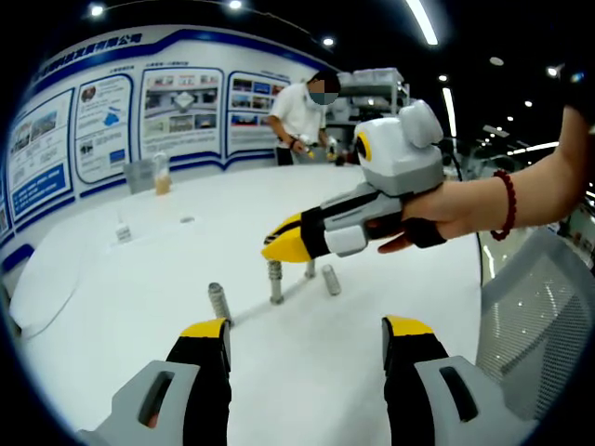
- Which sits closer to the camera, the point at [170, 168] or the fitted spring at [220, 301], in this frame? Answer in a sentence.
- In this photo, of the point at [170, 168] and the fitted spring at [220, 301], the one closer to the camera is the fitted spring at [220, 301].
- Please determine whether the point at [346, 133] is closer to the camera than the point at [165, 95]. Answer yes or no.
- No
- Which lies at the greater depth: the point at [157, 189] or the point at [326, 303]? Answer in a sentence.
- Given the point at [157, 189] and the point at [326, 303], the farther one from the lens is the point at [157, 189].
